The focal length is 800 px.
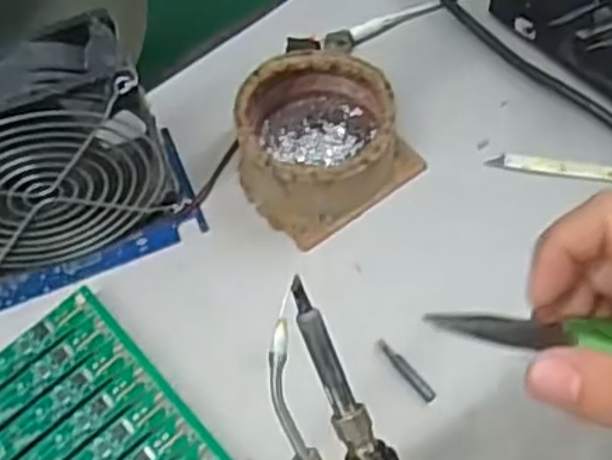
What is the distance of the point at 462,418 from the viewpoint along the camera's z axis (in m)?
0.372

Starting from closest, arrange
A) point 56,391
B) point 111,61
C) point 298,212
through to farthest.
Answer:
point 111,61 < point 56,391 < point 298,212

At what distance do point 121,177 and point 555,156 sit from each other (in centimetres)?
23.3

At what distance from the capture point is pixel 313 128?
0.455 m

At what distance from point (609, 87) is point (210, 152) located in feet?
0.745

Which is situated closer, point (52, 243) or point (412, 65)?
point (52, 243)

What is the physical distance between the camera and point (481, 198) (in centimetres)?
43.4

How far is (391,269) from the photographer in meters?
0.421

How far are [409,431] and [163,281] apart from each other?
0.485ft

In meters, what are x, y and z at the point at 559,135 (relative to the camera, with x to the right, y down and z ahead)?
(0.142, -0.053, 0.442)

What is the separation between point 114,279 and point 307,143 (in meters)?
0.129

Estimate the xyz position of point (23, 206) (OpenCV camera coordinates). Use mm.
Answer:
(-132, -11, 376)

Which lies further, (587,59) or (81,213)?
(587,59)

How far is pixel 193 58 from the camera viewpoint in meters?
0.486

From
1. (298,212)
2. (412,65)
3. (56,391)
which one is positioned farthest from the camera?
(412,65)

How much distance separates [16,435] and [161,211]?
0.435 ft

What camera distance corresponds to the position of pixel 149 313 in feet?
1.340

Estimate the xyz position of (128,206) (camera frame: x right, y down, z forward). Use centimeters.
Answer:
(-9.0, -1.2, 40.7)

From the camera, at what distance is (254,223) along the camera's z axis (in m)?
0.434

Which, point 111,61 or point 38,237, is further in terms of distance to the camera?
point 38,237

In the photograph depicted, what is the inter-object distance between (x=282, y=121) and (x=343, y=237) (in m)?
0.082

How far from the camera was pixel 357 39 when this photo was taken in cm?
48.2

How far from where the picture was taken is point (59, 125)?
35.2 centimetres
